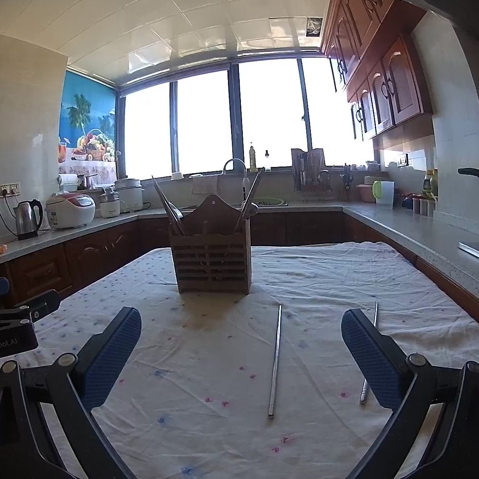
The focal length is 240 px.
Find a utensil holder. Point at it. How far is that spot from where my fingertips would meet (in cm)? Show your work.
Where the fingertips would meet: pixel (241, 305), depth ≈ 12.9 cm
Utensil holder: pixel (209, 262), depth ≈ 44.4 cm
Forward = object depth − fingertip depth = 44.4 − 12.9 = 31.5 cm
Right of the fingertips ≈ -5.7 cm
Down from the fingertips ≈ 0.8 cm
Total distance = √(forward² + right² + down²) = √(31.5² + (-5.7)² + 0.8²) = 32.0 cm
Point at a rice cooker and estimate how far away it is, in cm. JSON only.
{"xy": [66, 209], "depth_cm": 113.9}
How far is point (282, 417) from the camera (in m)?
0.170
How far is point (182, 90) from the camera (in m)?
2.138
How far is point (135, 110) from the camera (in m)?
2.255
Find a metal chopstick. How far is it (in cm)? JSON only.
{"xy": [363, 398], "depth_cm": 17.1}
